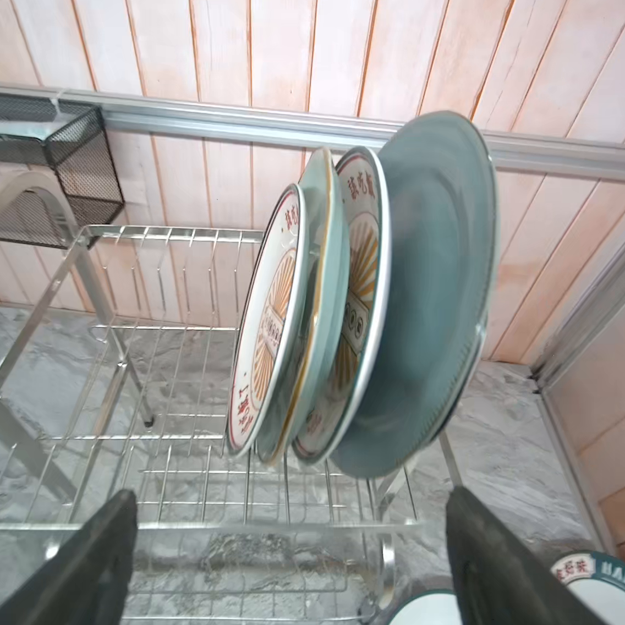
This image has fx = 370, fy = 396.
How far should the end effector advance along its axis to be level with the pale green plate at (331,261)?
Still 9.9 cm.
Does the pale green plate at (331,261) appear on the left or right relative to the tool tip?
My answer: right.
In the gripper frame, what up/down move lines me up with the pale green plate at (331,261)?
The gripper should go 2.4 cm up.
